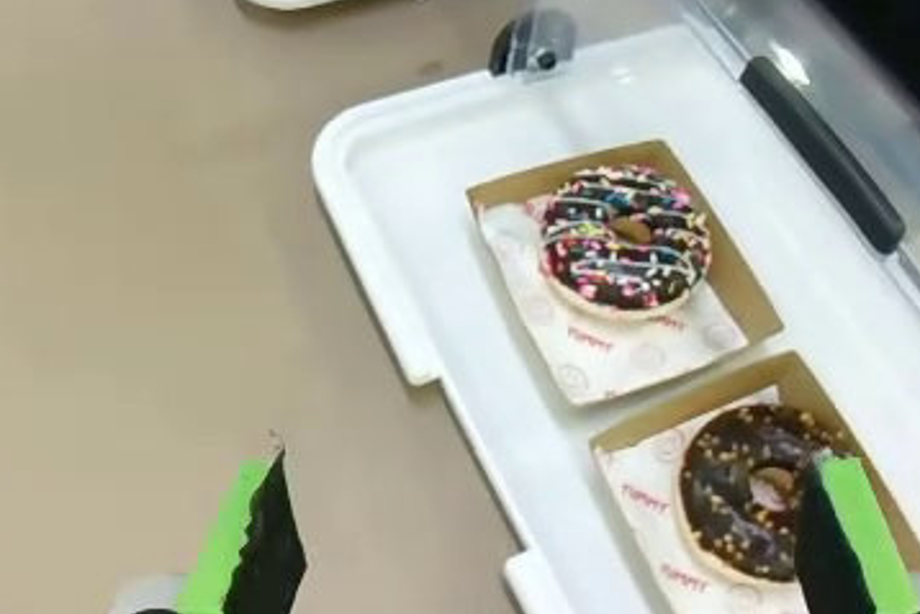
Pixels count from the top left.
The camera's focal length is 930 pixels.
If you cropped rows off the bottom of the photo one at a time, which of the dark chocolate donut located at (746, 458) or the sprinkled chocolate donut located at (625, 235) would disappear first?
the dark chocolate donut
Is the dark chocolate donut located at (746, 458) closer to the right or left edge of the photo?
right
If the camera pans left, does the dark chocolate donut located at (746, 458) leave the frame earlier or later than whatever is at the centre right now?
earlier
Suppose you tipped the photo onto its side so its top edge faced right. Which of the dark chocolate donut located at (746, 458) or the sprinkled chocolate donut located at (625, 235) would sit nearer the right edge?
the sprinkled chocolate donut
